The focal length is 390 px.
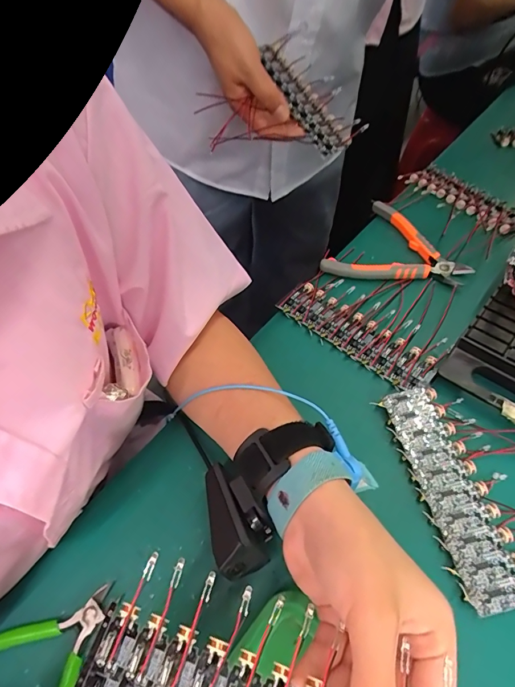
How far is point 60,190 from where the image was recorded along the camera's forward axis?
19.1cm

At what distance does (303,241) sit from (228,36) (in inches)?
21.65

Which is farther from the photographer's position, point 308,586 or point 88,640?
point 88,640

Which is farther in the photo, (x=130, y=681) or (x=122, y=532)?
(x=122, y=532)

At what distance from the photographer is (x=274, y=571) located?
0.268 meters

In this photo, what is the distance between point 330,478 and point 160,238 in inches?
7.01

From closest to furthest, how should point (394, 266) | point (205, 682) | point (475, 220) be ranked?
point (205, 682) < point (394, 266) < point (475, 220)

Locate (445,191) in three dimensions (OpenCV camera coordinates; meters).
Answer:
(0.247, -0.200, 0.515)

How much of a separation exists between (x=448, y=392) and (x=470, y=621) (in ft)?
0.533

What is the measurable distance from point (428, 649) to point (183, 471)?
0.646ft

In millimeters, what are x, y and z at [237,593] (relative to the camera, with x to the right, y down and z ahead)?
(-14, 176, 276)

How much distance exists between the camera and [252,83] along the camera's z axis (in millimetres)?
392

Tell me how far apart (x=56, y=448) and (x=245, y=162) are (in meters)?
0.521

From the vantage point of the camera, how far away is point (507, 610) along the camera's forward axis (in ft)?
0.811

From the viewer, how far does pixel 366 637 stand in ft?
0.550

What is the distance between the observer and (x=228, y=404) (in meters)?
0.275

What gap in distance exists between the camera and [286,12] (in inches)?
16.94

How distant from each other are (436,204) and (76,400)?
0.479m

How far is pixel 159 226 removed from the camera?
0.814 feet

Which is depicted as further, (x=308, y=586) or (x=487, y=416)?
(x=487, y=416)

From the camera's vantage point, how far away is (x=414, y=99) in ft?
4.964

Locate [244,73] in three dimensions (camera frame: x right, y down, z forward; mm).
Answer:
(-13, -267, 389)

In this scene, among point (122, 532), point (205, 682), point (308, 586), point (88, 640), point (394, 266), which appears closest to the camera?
point (205, 682)
